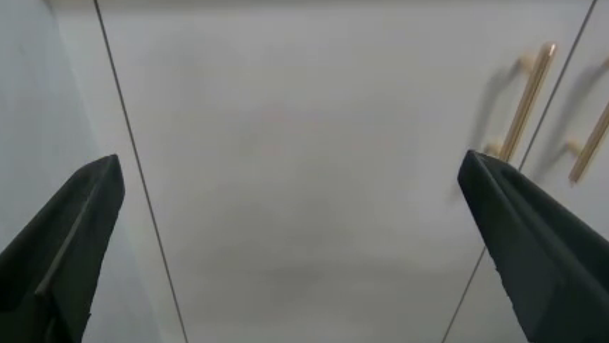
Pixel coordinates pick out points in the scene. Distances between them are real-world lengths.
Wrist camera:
Q1. How far are point (206, 309) and point (154, 182) from each other? Tell me briefly.
A1. My estimate is 24.1 centimetres.

Q2. Which object has the greater depth, point (206, 309) or point (154, 182)? Tell me briefly.
A2. Point (206, 309) sits farther back.

Q3. Give me the range from the camera to point (409, 205). Tell me briefly.
A3. That's 52.3 centimetres.

Q4. how far away is point (590, 118) from the camera in this shot
Tell me briefly.
A4. I'd estimate 46.3 centimetres.

Q5. Estimate how far from the lens point (246, 37) is. Tell me briefly.
A5. About 37.6 centimetres from the camera.

Q6. Depth reading at point (148, 219)? Tell me briefly.
A6. 50.2 centimetres or so.

Q7. Point (266, 332) from point (148, 219), distance? Tell me briefly.
A7. They're about 28.1 centimetres apart.

